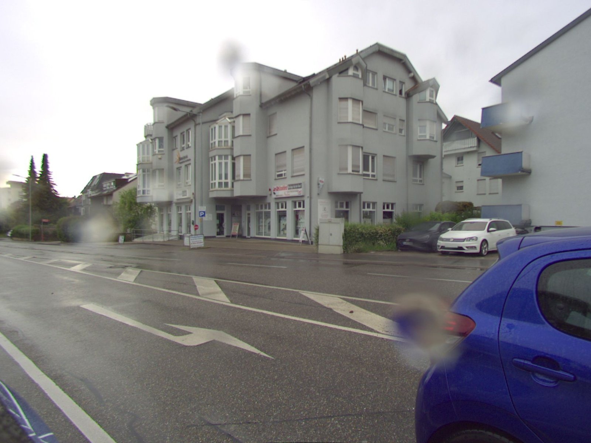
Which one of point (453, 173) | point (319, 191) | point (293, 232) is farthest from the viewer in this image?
point (453, 173)

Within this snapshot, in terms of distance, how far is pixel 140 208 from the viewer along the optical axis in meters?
40.5

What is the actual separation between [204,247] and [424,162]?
1772 cm

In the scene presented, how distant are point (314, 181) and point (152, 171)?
19358 millimetres

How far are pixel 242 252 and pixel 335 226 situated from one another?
223 inches

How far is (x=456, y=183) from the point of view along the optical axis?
39454mm

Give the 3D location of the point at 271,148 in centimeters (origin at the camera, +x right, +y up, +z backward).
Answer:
(-164, 494, -2572)

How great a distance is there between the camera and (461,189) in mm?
41007

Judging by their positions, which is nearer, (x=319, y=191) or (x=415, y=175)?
(x=319, y=191)

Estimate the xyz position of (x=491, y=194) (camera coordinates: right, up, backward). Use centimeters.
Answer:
(1968, 265, -3637)

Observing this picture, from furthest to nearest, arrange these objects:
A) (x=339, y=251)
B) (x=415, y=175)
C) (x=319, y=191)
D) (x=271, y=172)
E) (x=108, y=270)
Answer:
(x=415, y=175)
(x=271, y=172)
(x=319, y=191)
(x=339, y=251)
(x=108, y=270)

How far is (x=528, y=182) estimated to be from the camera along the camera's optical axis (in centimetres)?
1915

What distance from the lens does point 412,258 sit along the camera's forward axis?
46.4 feet

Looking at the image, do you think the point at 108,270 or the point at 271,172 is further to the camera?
the point at 271,172

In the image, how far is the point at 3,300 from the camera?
7.98 m

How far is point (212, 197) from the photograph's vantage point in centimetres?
2794

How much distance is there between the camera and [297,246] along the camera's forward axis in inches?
887

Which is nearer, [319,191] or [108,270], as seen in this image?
[108,270]

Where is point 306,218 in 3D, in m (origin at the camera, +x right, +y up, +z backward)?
(0.67, 0.17, -22.47)

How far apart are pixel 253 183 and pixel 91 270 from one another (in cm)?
1403

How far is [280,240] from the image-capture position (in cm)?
2484

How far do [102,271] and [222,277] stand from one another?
16.0 ft

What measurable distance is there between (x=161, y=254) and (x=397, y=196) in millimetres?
16282
